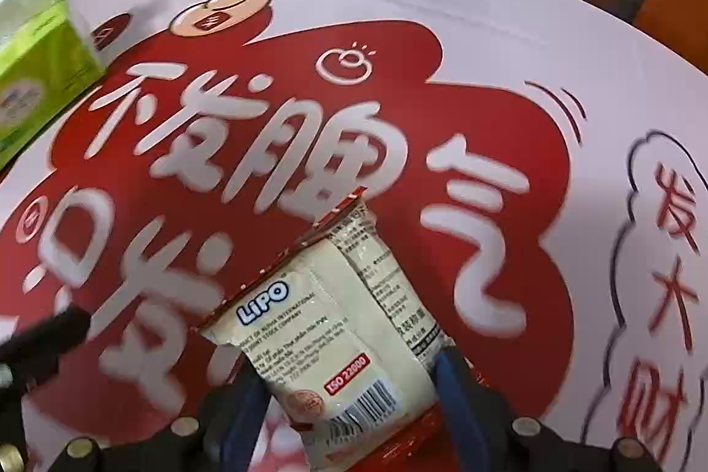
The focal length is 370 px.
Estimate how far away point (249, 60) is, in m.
0.20
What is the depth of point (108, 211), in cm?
16.4
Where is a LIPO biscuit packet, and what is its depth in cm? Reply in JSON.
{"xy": [341, 338], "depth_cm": 10.4}
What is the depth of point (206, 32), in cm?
21.2
